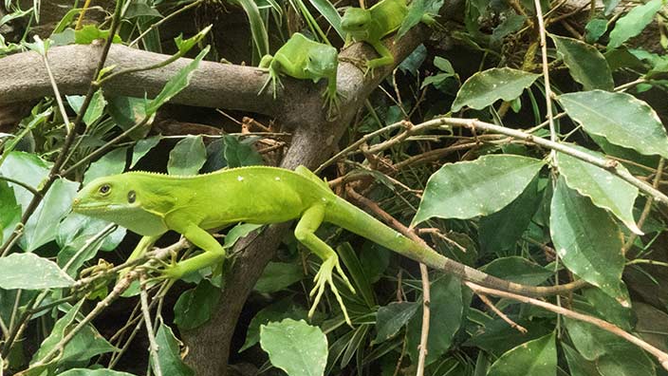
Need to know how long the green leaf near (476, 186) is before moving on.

0.082 meters

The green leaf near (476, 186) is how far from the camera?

0.448 meters

